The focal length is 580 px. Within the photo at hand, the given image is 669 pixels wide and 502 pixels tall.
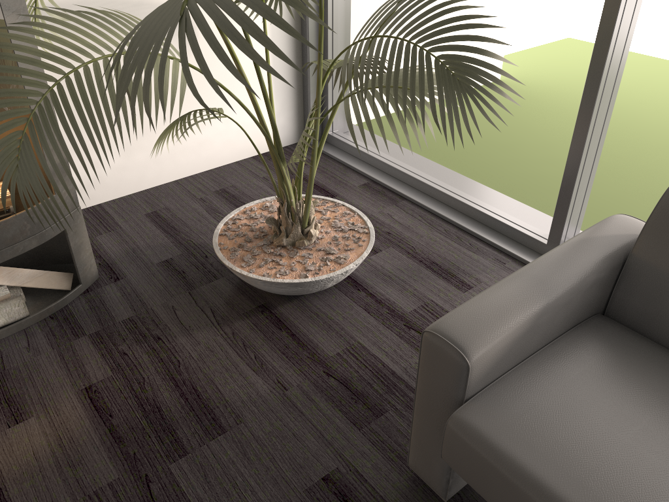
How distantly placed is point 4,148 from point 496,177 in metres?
2.32

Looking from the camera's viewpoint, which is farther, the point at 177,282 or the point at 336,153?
the point at 336,153

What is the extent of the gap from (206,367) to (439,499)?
0.83 meters

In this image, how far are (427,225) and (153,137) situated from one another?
139 centimetres

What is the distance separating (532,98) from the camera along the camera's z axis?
13.4 ft

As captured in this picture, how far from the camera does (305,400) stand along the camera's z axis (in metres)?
1.78

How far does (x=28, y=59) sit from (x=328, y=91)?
1933 millimetres

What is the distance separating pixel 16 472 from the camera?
1569mm

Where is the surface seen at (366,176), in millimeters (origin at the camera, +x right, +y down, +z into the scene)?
(170, -272, 3045)

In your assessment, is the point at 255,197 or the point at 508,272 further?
the point at 255,197

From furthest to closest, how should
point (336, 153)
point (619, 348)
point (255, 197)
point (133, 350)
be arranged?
point (336, 153) → point (255, 197) → point (133, 350) → point (619, 348)

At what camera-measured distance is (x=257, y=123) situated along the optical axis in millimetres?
1920

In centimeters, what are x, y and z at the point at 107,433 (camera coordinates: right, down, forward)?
(-66, 59, 168)

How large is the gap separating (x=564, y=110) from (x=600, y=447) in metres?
3.16

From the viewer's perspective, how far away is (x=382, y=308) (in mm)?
2152

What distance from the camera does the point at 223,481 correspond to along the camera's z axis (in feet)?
5.08

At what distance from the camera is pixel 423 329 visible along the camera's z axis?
2054mm

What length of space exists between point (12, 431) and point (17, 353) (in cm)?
34

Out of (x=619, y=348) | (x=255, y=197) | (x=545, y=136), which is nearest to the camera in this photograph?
(x=619, y=348)

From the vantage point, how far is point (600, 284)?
1.49 m

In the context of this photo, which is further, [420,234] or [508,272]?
[420,234]

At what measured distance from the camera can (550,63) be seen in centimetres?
477

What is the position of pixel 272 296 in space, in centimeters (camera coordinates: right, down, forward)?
(-24, 26, 221)
